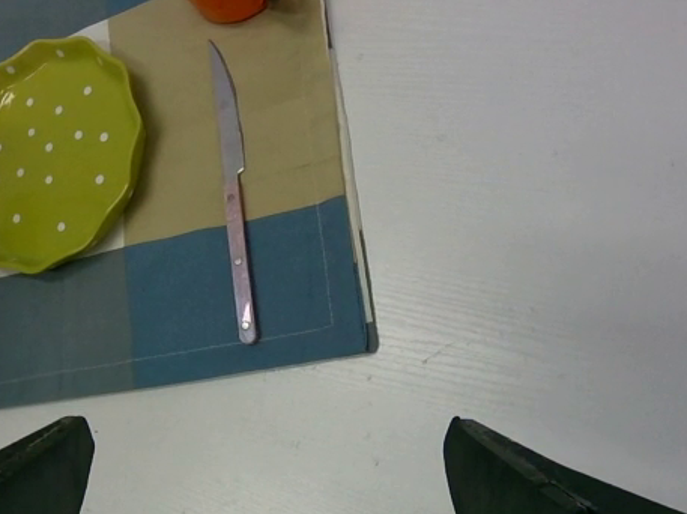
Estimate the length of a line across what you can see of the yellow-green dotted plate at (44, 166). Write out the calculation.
Physical size ≈ 19.0 cm
Opposite edges: (16, 269), (77, 38)
Apparent size = √((77 − 16)² + (269 − 38)²) = 239 px
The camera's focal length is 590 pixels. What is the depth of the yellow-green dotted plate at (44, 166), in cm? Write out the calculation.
Distance = focal length × physical size / apparent size = 590 × 19.0 / 239 = 46.9 cm
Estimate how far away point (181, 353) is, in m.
0.419
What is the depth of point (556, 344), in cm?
33.1
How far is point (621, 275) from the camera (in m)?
0.323
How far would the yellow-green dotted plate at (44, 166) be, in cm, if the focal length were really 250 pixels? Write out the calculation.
Distance = focal length × physical size / apparent size = 250 × 19.0 / 239 = 19.9 cm
